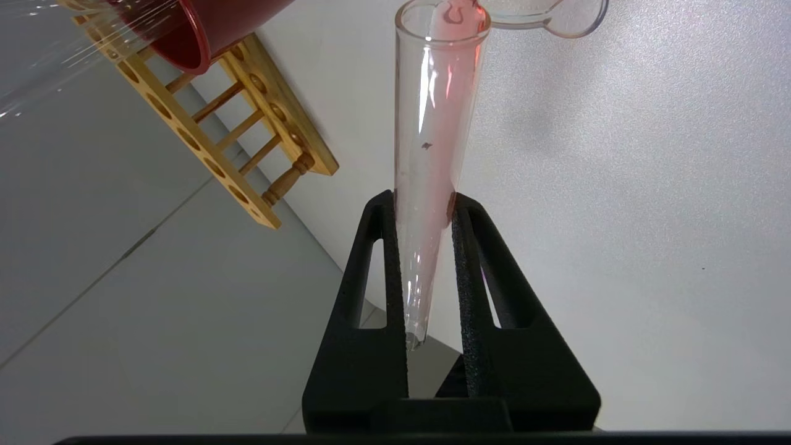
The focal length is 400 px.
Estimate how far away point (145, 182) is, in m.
0.472
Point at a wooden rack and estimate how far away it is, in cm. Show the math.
Location: (245, 62)
Endpoints: (191, 150), (279, 71)
Size in pixels = √((279 − 191)² + (150 − 71)²) = 118 px
True size ≈ 9.3 cm
Depth = focal length × true size ÷ size in pixels = 400 × 9.3 ÷ 118 = 31.5 cm
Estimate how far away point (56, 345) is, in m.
0.449
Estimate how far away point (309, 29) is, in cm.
25.6
